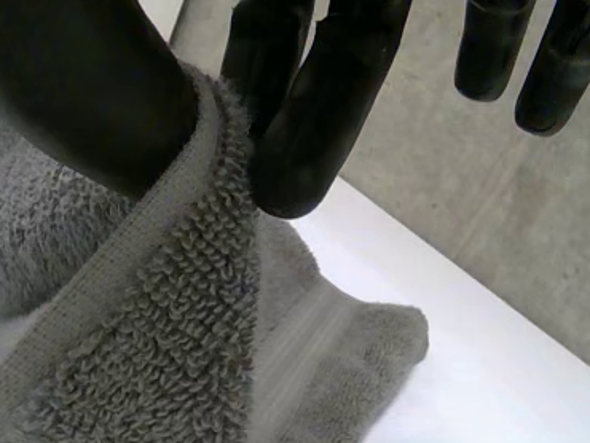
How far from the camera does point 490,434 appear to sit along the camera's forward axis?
0.42 m

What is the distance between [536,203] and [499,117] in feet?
0.32

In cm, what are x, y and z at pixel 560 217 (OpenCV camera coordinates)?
(25.5, -0.4, 60.6)

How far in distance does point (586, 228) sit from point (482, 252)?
0.11 metres

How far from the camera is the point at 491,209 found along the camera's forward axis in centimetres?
65.2

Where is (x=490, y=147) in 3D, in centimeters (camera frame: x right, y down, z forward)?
(20.1, -7.6, 65.6)

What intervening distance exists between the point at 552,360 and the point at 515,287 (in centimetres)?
9.6

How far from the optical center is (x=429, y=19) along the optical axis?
708 millimetres

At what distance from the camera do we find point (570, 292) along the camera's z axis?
1.959 ft

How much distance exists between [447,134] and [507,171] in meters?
0.08

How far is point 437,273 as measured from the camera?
63.0 centimetres

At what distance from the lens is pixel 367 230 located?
66.0cm

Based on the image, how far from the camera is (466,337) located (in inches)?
20.78

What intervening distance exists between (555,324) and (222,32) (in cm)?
60.7

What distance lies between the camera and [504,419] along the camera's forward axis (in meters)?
0.44

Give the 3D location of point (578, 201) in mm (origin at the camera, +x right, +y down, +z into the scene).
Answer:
(268, -19, 597)

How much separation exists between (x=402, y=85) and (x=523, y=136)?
15.7 cm

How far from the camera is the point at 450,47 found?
2.261ft
